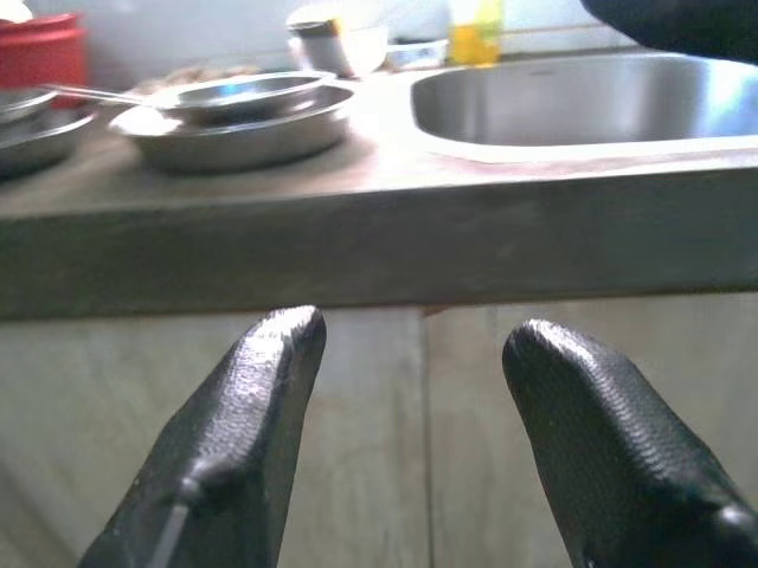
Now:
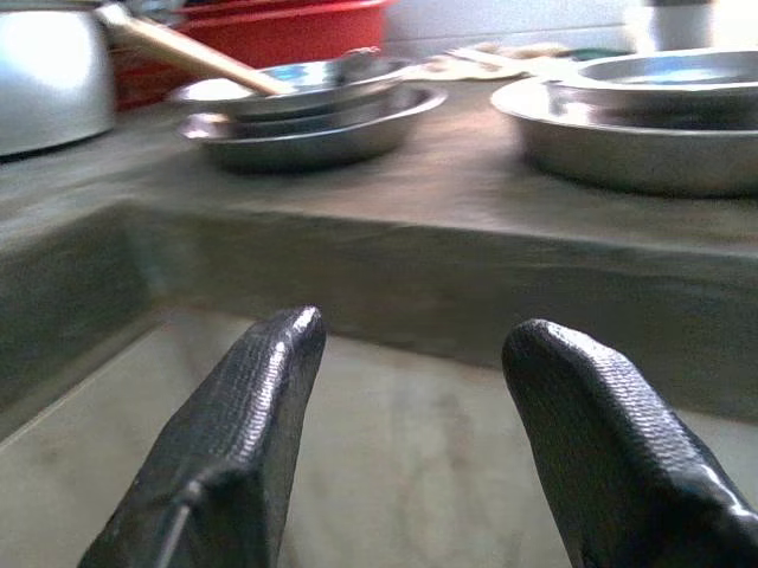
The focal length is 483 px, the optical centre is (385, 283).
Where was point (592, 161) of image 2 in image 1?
[162, 156]
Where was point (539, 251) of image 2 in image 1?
[114, 219]
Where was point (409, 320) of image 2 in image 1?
[54, 288]
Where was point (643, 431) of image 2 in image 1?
on the gripper
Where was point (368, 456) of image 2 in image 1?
[93, 424]
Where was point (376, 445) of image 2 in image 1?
[94, 411]
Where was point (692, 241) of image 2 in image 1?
[202, 198]
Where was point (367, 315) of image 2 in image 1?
[23, 292]
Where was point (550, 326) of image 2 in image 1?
on the gripper
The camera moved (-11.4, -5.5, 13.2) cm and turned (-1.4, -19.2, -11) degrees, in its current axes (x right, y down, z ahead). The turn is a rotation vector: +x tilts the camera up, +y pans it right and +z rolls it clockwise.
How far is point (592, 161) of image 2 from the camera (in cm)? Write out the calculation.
Same point in image 1: (162, 156)
Lens distortion: small
Without the rotation = (162, 156) rotated by (1.4, 19.2, 11) degrees = (362, 132)
Disparity in x = 362 - 592 = -230 px
Pixels from centre = 362 - 385 = -23 px
Depth = (focal length × move right - pixels from centre × move ahead) / disparity = (483 × (-11.4) - (-23) × 13.2) / (-230) = (-5506.2 - (-303.6)) / (-230) = -5202.6 / (-230) = 22.6 cm
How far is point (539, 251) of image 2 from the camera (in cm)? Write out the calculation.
Same point in image 1: (114, 219)
Lens distortion: small
Without the rotation = (114, 219) rotated by (1.4, 19.2, 11) degrees = (313, 184)
Disparity in x = 313 - 539 = -226 px
Pixels from centre = 313 - 385 = -72 px
Depth = (focal length × move right - pixels from centre × move ahead) / disparity = (483 × (-11.4) - (-72) × 13.2) / (-226) = (-5506.2 - (-950.4)) / (-226) = -4555.8 / (-226) = 20.2 cm
